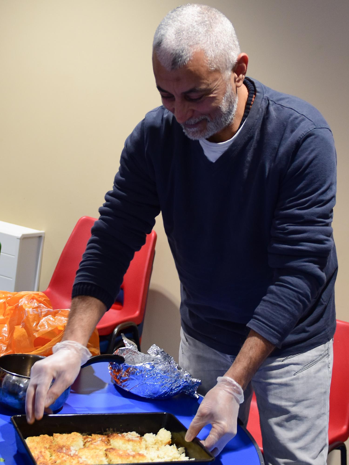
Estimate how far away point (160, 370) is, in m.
1.09
